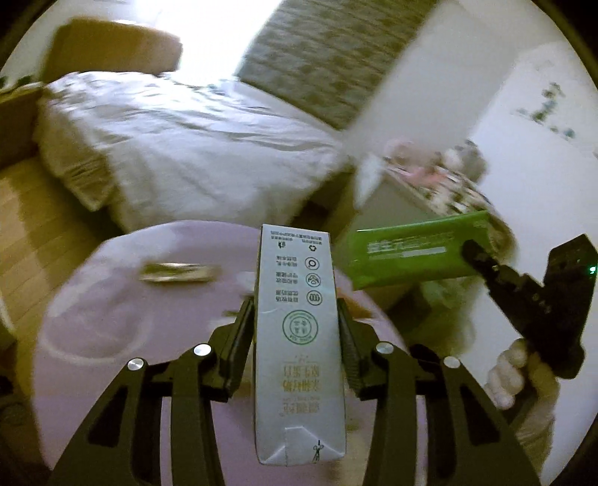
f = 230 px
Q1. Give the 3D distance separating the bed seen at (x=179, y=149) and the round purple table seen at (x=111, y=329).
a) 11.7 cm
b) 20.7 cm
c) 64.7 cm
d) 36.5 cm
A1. c

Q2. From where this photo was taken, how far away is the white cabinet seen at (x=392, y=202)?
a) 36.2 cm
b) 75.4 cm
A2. b

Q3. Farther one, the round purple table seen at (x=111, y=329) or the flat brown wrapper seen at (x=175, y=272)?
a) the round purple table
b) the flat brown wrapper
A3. b

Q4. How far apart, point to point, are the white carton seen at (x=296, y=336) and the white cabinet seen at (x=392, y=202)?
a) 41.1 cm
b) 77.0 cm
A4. b

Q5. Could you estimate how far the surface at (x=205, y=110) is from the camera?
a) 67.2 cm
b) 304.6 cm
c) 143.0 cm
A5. c

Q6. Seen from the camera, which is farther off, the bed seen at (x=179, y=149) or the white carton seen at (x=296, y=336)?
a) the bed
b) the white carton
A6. a

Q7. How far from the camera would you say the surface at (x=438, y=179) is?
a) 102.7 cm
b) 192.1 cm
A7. a

